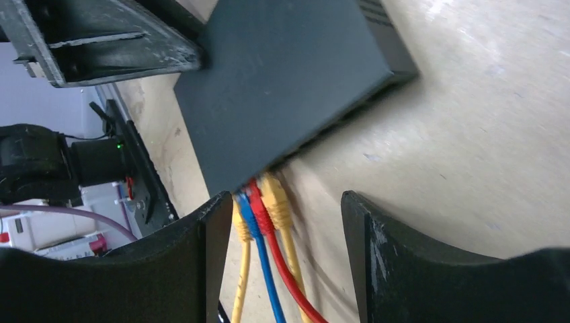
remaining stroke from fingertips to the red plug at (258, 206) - 1.0 inches
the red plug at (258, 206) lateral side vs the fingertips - Left
